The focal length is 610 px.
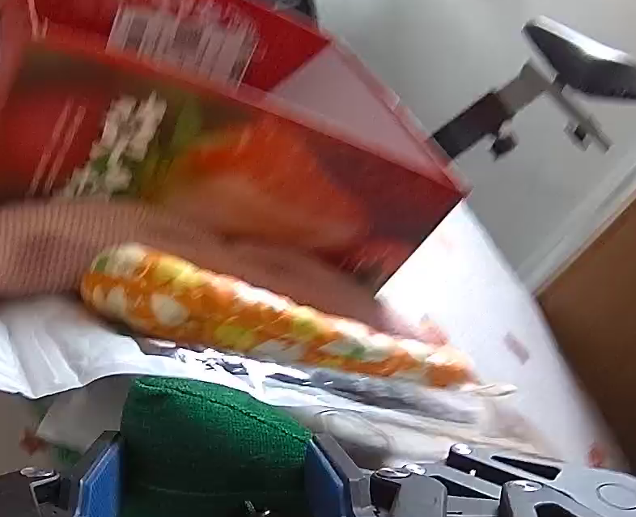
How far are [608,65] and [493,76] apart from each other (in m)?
0.360

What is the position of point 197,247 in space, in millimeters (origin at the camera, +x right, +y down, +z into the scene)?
(-58, -6, 286)

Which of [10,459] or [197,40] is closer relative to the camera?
[10,459]

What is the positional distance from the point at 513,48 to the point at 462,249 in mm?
649

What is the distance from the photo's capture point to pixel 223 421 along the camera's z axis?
0.136 m

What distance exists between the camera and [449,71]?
1.168m

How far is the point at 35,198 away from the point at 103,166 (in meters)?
0.035

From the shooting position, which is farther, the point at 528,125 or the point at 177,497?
the point at 528,125

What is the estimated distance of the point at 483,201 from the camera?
1.209 m

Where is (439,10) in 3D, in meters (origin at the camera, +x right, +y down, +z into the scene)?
(0.262, -0.505, 1.147)

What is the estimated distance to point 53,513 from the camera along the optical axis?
87mm

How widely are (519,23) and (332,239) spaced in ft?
3.127

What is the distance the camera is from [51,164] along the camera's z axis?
0.798 feet

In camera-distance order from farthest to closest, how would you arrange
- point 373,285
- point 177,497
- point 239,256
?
point 373,285, point 239,256, point 177,497

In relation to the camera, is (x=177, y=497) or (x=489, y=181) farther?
(x=489, y=181)

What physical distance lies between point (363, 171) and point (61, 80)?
16.8 centimetres

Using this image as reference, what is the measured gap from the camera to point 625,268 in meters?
0.644

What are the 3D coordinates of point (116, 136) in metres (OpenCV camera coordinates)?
(-0.086, -0.054, 0.248)

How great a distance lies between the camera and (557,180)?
3.756ft

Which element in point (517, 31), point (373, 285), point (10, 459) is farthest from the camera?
point (517, 31)

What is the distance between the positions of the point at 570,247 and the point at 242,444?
0.859 metres

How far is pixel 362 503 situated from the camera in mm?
104

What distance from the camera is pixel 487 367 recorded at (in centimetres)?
49.4
